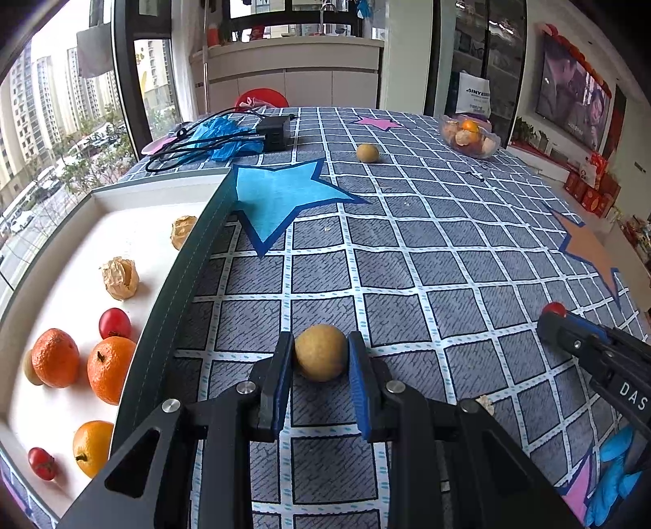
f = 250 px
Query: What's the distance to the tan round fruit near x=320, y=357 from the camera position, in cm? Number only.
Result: 10.4
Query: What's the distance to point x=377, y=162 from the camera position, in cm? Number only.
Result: 28.0
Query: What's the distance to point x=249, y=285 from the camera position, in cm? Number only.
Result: 15.5
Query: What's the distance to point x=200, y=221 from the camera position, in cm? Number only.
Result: 14.9
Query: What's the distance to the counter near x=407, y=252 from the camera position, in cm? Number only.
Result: 17.4
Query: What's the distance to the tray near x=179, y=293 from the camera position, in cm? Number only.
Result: 12.8
